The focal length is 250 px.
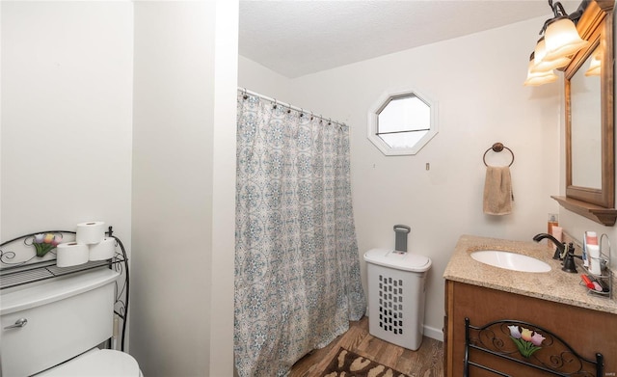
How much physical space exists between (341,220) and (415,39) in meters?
1.63

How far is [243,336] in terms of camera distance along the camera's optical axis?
1427 mm

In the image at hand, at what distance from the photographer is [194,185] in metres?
1.22

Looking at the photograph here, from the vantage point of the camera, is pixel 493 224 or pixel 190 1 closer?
pixel 190 1

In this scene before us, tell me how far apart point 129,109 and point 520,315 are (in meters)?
2.29

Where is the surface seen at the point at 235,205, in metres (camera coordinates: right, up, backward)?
(-0.40, -0.10, -1.39)

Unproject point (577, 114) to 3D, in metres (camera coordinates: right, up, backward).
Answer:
(1.47, 0.40, -1.37)

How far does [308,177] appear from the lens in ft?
6.42

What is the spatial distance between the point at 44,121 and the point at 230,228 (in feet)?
3.47

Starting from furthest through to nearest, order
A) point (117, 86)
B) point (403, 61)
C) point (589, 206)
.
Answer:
point (403, 61)
point (117, 86)
point (589, 206)

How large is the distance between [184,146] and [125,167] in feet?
1.92

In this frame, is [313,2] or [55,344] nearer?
[55,344]

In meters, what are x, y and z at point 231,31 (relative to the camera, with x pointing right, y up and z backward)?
(-0.37, 0.75, -1.21)

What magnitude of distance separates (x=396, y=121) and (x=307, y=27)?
1.10m

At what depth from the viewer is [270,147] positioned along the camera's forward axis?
1.64 meters

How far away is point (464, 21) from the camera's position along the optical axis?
179 cm

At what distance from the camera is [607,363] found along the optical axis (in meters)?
0.91

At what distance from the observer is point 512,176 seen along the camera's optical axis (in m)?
1.83

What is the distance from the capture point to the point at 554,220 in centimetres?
168

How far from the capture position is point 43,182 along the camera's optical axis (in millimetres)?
1251

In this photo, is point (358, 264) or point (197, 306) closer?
point (197, 306)

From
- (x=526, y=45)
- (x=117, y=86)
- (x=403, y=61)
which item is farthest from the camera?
(x=403, y=61)

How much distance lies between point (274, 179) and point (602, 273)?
1.60m
